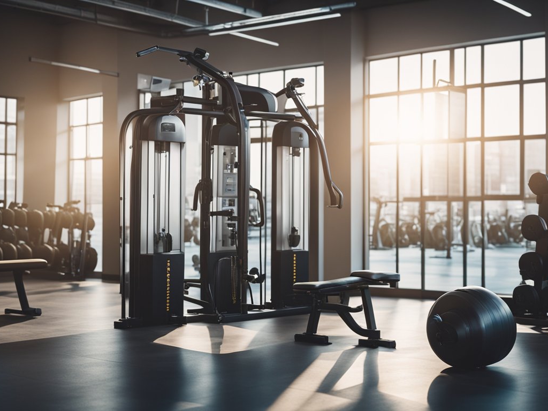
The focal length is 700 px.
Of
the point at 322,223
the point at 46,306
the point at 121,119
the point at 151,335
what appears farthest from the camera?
the point at 121,119

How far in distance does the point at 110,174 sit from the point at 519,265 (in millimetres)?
7536

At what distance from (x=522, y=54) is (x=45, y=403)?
286 inches

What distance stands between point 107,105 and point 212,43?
7.56 feet

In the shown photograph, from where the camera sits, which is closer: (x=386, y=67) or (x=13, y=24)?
(x=386, y=67)

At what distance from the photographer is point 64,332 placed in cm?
639

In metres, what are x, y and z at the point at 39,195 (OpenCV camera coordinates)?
(-4.51, -0.20, 13.54)

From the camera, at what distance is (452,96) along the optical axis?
29.9ft

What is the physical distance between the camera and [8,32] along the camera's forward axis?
515 inches

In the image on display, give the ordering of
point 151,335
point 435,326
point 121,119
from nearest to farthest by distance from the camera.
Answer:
point 435,326 < point 151,335 < point 121,119

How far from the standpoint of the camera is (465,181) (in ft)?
30.3

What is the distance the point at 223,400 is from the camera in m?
3.87

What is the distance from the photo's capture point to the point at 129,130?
12.0m

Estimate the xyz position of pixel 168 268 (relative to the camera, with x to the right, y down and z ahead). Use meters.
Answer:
(-1.02, 0.61, 6.78)

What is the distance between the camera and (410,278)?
9847mm

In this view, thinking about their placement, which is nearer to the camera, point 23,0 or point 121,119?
point 23,0

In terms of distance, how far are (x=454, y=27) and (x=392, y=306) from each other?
3.79m

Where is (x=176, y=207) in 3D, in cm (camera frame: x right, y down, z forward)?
(-96, 2, 687)

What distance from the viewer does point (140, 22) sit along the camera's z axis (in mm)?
11112

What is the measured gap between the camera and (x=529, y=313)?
713cm

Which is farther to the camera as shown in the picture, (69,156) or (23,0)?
(69,156)

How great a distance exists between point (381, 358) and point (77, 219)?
8.20 m

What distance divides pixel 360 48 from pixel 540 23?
8.20 feet
